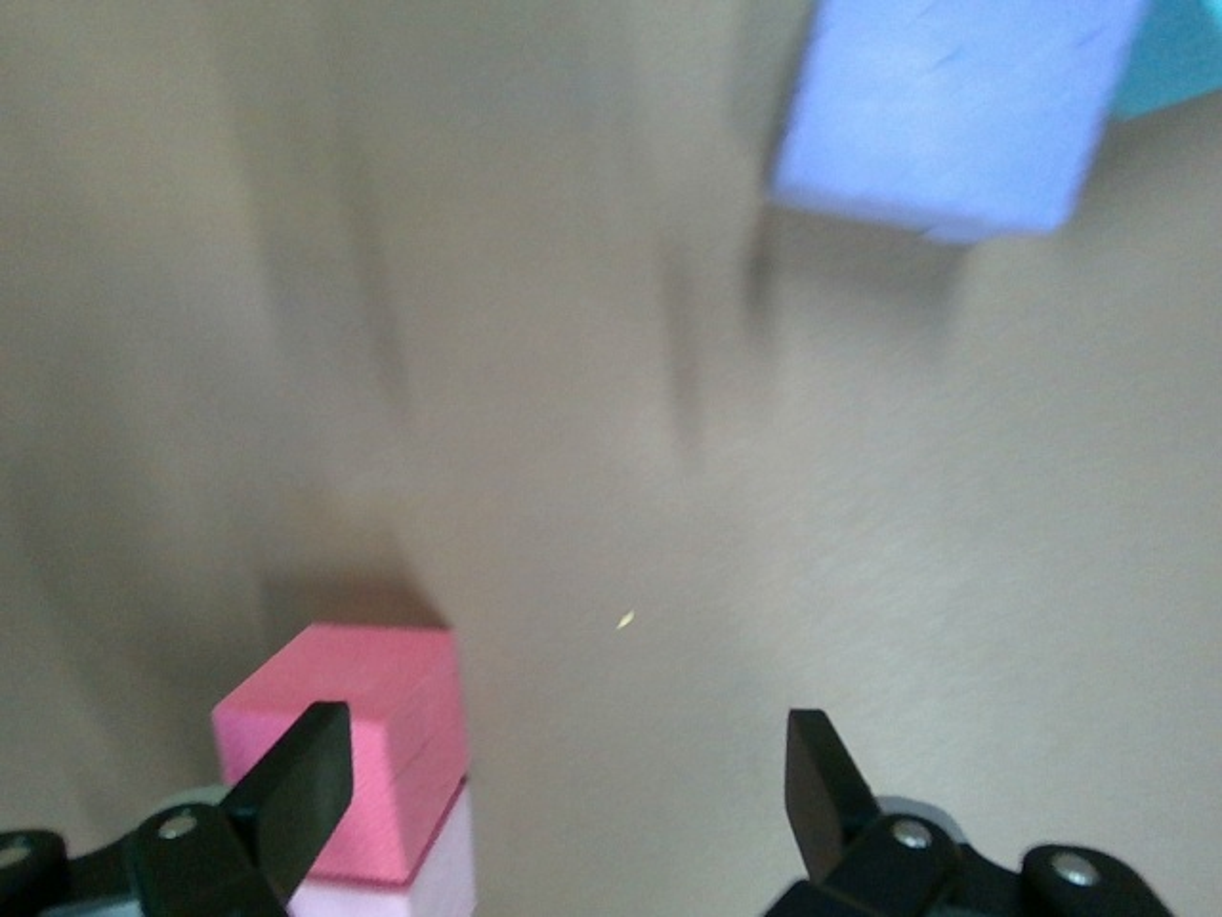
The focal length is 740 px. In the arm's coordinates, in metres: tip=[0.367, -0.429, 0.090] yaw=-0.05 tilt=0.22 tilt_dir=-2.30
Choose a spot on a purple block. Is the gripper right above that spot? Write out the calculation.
Purple block: at (946, 107)
Spot straight below the gripper: (627, 572)
Offset right in the picture ≈ 0.078 m
Offset up in the picture ≈ 0.134 m
Picture right, in the arm's axes = (cos(yaw), sin(yaw)) = (cos(-0.05), sin(-0.05)) = (0.999, -0.050)
Picture up, in the arm's axes = (-sin(yaw), cos(yaw)) = (0.050, 0.999)
Move = offset right × picture right + offset up × picture up = 0.078 × (0.999, -0.050) + 0.134 × (0.050, 0.999) = (0.085, 0.130) m
Goal = tip + move = (0.367, -0.429) + (0.085, 0.130) = (0.452, -0.299) m
Length of the move = √(0.085² + 0.130²) = 0.155 m
Lined up (within 0.02 m)? 0.155 ≥ 0.02, so no
